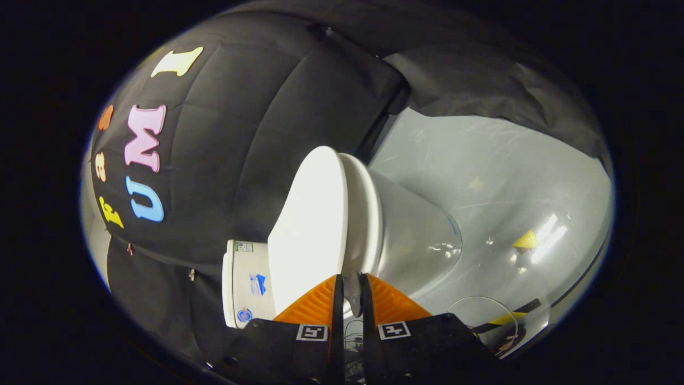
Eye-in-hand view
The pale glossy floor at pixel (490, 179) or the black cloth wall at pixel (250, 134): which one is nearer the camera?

the pale glossy floor

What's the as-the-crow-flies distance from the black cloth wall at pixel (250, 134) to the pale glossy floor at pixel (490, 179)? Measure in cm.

82.3cm

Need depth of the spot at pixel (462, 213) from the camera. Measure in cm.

47.3cm

